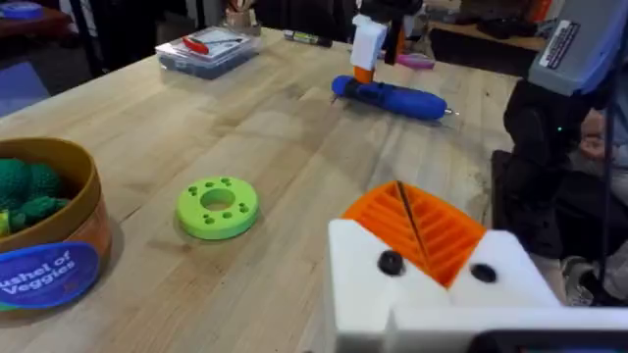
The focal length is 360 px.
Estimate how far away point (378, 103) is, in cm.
63.5
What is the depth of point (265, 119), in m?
0.59
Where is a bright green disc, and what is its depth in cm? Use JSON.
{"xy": [217, 205], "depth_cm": 40.9}
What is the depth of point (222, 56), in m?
0.71
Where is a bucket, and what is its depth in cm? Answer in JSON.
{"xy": [53, 254], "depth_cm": 25.7}
